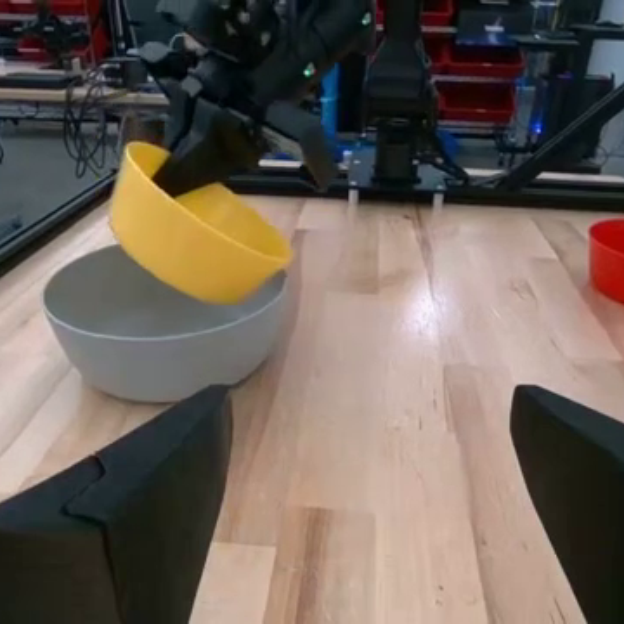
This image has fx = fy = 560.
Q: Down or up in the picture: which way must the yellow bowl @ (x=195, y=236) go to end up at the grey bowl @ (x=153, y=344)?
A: Down
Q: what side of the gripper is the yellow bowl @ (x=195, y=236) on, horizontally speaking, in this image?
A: Left
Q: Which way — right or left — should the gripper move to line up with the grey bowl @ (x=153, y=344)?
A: Left
